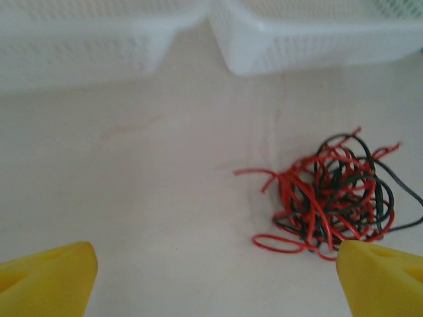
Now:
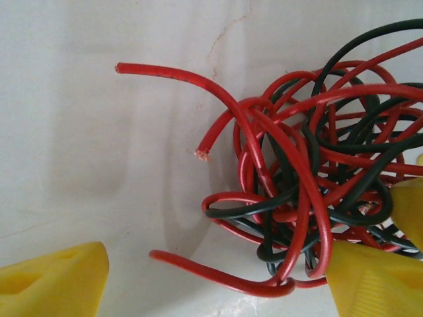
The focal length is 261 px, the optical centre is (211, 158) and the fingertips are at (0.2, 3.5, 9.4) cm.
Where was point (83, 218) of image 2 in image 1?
[221, 227]
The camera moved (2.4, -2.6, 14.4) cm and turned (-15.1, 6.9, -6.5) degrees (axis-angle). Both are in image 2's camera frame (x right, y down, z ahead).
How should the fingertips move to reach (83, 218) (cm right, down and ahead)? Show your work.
In image 1: (221, 227)
Lens distortion: small
Without the rotation = (221, 227) rotated by (15.1, -6.9, 6.5) degrees = (186, 156)
Disparity in x = 186 - 83 = 103 px
Pixels from centre = 186 - 211 = -25 px
Depth = (focal length * move right - pixels from centre * move ahead) / disparity = (261 * 2.4 - (-25) * 14.4) / 103 = (626.4 - (-360)) / 103 = 986.4 / 103 = 9.6 cm
Right of the camera = (x - centre x) * depth / focal length = (83 - 211) * 9.6 / 261 = -4.7 cm
Down from the camera = (y - centre y) * depth / focal length = (218 - 158) * 9.6 / 261 = 2.2 cm
Offset = (right, down, depth) - fingertips = (-4.7, 2.2, 9.6) - (0.2, 3.5, 9.4) = (-4.9, -1.3, 0.2) cm
If I closed now, would that point be between the fingertips? maybe
